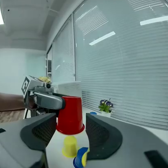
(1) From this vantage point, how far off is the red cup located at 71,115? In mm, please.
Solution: 111 mm.
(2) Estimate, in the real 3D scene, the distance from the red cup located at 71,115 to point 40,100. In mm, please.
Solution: 81 mm.
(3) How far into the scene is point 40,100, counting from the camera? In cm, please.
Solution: 12.0 cm.
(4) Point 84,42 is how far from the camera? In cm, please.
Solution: 65.1 cm.
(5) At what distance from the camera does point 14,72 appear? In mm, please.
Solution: 1359 mm.
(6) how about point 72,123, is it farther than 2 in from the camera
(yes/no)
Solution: Yes.
